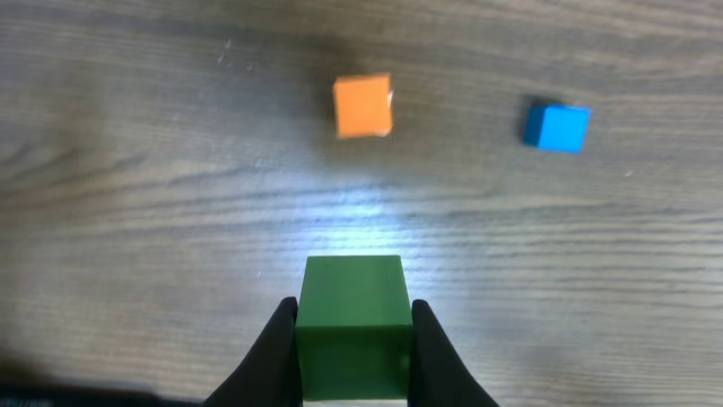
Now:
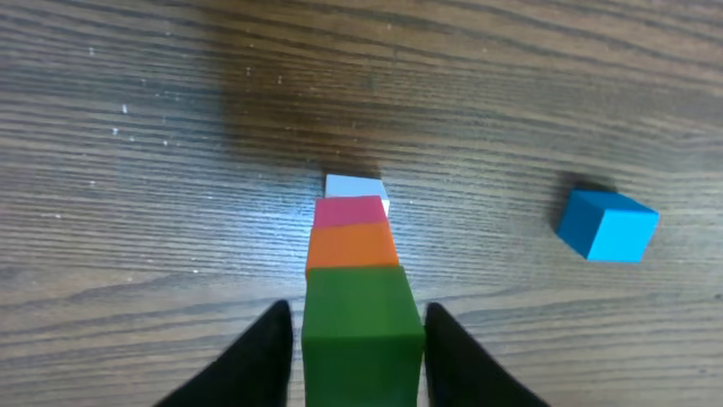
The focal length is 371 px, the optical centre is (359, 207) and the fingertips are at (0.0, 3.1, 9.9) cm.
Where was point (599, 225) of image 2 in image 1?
[543, 120]
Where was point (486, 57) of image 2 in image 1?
[457, 10]
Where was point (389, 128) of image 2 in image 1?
[393, 59]
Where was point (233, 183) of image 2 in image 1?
[290, 98]
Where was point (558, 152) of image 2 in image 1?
[513, 79]
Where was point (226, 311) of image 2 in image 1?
[275, 200]
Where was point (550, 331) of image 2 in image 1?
[527, 235]
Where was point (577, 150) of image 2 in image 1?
[528, 78]
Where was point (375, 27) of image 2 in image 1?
out of view
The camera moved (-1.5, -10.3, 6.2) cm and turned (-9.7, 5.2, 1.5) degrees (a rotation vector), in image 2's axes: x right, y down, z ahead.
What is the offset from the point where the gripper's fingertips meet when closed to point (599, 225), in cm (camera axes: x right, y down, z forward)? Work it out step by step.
In image 1: (543, 120)
Lens distortion: small
Corrected for the turn = (543, 120) rotated by (9.7, -5.2, -1.5) degrees = (508, 51)
Disparity in y = 51 - 225 = -174 px
Pixels from centre = 51 - 207 = -156 px
Depth = (focal length * move down - pixels from centre * move ahead) / disparity = (371 * (-10.3) - (-156) * 6.2) / (-174) = (-3821.3 - (-967.2)) / (-174) = -2854.1 / (-174) = 16.4 cm
Right of the camera = (x - centre x) * depth / focal length = (599 - 359) * 16.4 / 371 = 10.6 cm
Down from the camera = (y - centre y) * depth / focal length = (225 - 207) * 16.4 / 371 = 0.8 cm
From the fingertips = (right, down, depth) - fingertips = (10.6, 0.8, 16.4) - (0.0, 3.1, 9.9) = (10.6, -2.3, 6.5) cm
If I closed now, would that point be between the fingertips? no
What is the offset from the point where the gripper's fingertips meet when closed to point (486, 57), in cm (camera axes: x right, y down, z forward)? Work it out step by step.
In image 1: (457, 10)
Lens distortion: small
Corrected for the turn = (457, 10) rotated by (9.7, -5.2, -1.5) degrees = (424, -77)
Disparity in y = -77 - 57 = -134 px
Pixels from centre = -77 - 207 = -284 px
Depth = (focal length * move down - pixels from centre * move ahead) / disparity = (371 * (-10.3) - (-284) * 6.2) / (-134) = (-3821.3 - (-1760.8)) / (-134) = -2060.5 / (-134) = 15.4 cm
Right of the camera = (x - centre x) * depth / focal length = (486 - 359) * 15.4 / 371 = 5.3 cm
Down from the camera = (y - centre y) * depth / focal length = (57 - 207) * 15.4 / 371 = -6.2 cm
From the fingertips = (right, down, depth) - fingertips = (5.3, -6.2, 15.4) - (0.0, 3.1, 9.9) = (5.3, -9.3, 5.5) cm
If I closed now, would that point be between the fingertips? no
